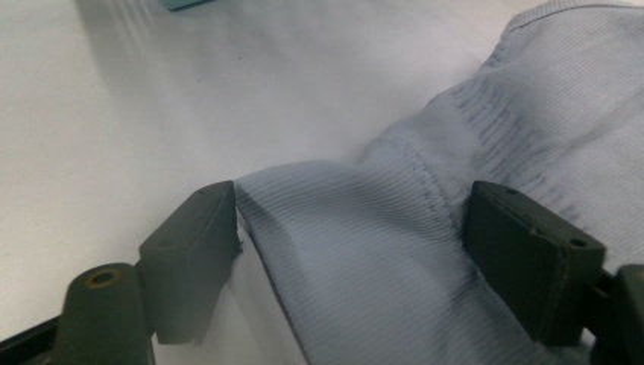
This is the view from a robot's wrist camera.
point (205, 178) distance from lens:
0.116 metres
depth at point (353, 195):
0.086 metres
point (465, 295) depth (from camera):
0.083 metres
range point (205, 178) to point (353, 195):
0.058 metres
